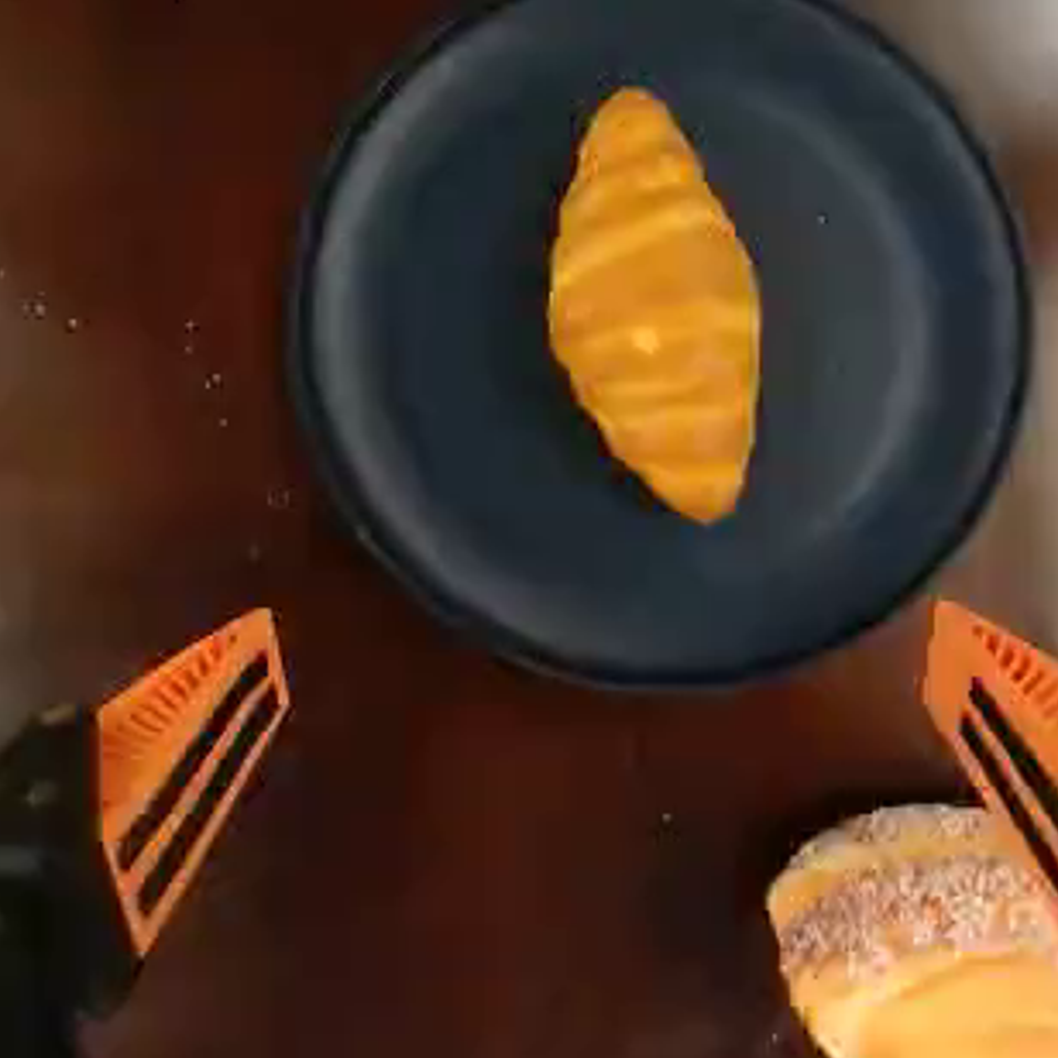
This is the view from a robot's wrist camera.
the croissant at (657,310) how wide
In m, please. About 0.068 m.
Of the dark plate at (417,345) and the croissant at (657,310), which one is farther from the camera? the dark plate
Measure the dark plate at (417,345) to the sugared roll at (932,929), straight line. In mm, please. Around 246 mm, point to point.
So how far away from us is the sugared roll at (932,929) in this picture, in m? 0.238 m, roughly.
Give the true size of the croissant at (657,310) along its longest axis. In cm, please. Somewhere around 13.2 cm.
